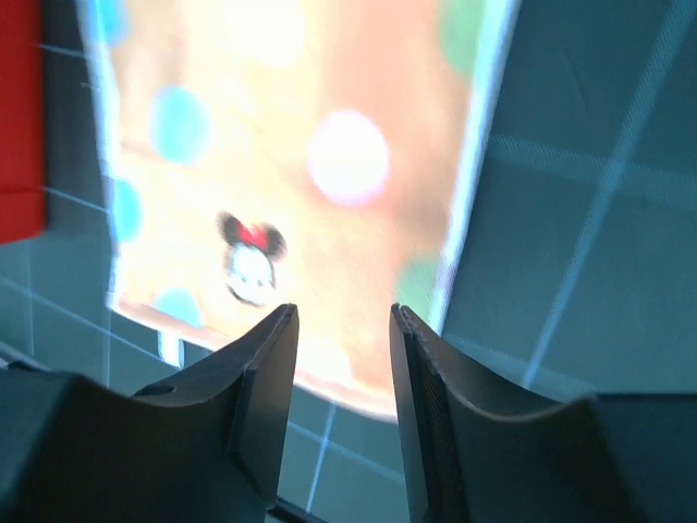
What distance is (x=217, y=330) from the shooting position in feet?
0.98

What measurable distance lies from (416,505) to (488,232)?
15.8cm

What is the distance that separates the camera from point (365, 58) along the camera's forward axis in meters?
0.22

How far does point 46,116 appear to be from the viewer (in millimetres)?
331

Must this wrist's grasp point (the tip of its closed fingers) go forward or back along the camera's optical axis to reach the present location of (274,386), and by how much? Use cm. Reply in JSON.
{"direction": "back", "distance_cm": 4.7}

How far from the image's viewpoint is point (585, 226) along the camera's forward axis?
0.669ft

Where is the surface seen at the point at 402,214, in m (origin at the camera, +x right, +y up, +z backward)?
(0.029, 0.026, -0.234)

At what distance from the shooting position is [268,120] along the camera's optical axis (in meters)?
0.25

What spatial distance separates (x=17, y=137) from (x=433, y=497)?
38.2cm

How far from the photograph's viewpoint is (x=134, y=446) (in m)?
0.04

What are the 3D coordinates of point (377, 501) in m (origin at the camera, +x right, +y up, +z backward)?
(0.019, -0.169, -0.297)

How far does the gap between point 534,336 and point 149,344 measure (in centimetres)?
29.2

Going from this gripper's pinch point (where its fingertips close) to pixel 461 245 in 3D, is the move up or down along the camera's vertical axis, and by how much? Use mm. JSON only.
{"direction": "up", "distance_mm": 26}

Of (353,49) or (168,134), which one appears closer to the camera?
(353,49)

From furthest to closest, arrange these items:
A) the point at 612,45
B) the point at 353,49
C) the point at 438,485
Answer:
the point at 353,49, the point at 612,45, the point at 438,485

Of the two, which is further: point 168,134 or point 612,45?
point 168,134

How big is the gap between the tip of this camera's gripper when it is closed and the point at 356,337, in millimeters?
116

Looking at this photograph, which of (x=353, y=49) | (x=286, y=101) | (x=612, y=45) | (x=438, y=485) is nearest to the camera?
(x=438, y=485)

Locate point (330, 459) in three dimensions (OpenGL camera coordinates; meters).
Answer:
(-0.014, -0.142, -0.304)

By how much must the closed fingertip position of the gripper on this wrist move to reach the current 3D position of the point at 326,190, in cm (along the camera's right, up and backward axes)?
(-1.1, 5.8, -9.3)

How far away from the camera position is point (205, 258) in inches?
11.44

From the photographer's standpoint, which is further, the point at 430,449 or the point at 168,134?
the point at 168,134

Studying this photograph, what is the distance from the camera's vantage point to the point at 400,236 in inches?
9.36

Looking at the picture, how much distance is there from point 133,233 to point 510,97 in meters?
0.27

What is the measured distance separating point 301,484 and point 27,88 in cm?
36.0

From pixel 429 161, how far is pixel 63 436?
21.1 centimetres

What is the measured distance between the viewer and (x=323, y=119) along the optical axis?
23.4 cm
